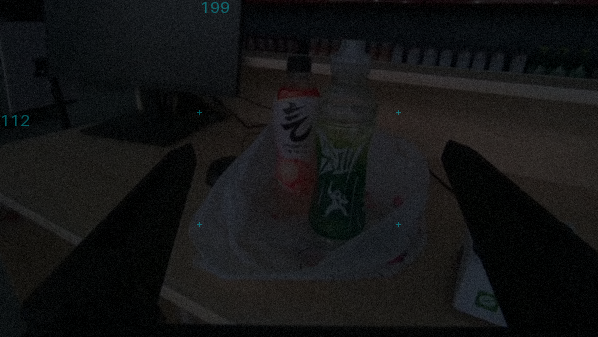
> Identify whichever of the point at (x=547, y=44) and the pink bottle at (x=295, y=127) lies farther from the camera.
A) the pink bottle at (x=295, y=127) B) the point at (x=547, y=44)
B
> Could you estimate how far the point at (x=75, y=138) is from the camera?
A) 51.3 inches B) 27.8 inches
B
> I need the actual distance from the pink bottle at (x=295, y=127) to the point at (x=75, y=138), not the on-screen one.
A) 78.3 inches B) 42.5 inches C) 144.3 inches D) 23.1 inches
D
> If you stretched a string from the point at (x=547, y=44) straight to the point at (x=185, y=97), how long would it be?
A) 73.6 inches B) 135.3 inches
A
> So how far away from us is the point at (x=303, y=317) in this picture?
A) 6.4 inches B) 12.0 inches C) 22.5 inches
B
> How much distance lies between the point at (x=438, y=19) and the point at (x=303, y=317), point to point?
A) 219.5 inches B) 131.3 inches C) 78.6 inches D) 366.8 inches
C
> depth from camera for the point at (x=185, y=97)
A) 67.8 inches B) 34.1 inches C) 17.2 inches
B
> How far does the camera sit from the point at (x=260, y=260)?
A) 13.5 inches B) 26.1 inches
A
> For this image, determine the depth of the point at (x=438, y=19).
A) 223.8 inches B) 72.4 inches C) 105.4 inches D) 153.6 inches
B
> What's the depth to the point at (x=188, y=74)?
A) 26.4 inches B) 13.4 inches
A
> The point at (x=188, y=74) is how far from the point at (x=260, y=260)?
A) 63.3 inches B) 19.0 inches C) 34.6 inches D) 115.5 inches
B
